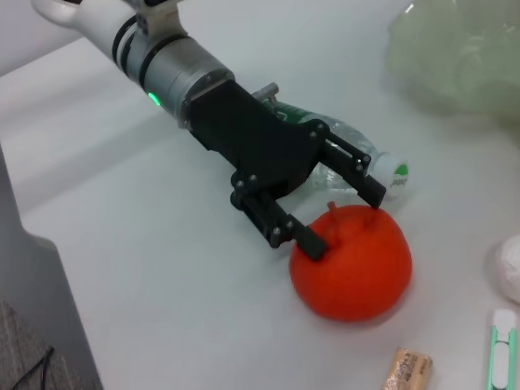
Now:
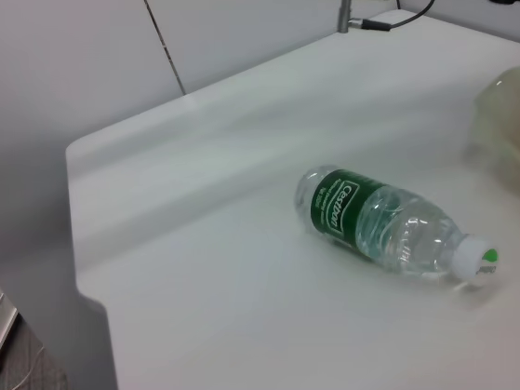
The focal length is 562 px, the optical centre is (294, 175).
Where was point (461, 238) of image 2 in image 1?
[378, 156]
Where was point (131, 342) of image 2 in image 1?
[85, 272]
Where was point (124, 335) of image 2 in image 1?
[77, 266]
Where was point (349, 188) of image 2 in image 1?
hidden
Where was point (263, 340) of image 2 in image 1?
[209, 259]
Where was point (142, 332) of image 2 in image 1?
[94, 262]
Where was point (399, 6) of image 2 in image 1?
out of view
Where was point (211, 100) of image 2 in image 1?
hidden
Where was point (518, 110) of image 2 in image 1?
[428, 34]
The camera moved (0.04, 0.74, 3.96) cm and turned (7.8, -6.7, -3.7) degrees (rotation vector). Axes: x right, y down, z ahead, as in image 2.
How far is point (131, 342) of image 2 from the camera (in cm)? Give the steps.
In image 1: (85, 272)
Lens distortion: small
With the camera's turn undone = (85, 272) rotated by (-7.8, 6.7, 3.7) degrees = (144, 336)
Parallax in x = 144 − 131 = 13 px
Pixels from centre = 144 − 294 = -150 px
Depth = (focal length × move right − pixels from centre × move ahead) ÷ parallax = (562 × 0.04 − (-150) × 3.96) ÷ 13 = (22.48 − (-594)) ÷ 13 = 616.48 ÷ 13 = 47.4 cm
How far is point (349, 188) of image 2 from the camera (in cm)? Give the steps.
In image 1: hidden, so can't triangulate
Estimated depth ≈ 45.7 cm
